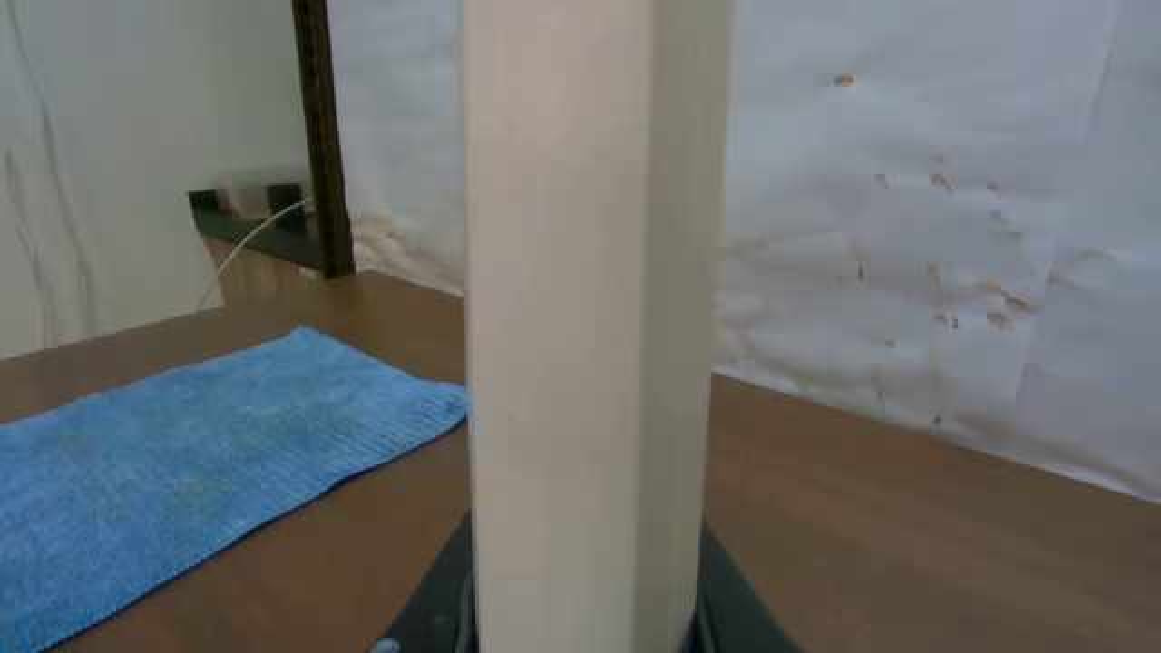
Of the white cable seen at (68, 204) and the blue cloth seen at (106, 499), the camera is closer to the blue cloth.
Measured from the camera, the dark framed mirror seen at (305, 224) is 1234 millimeters away.
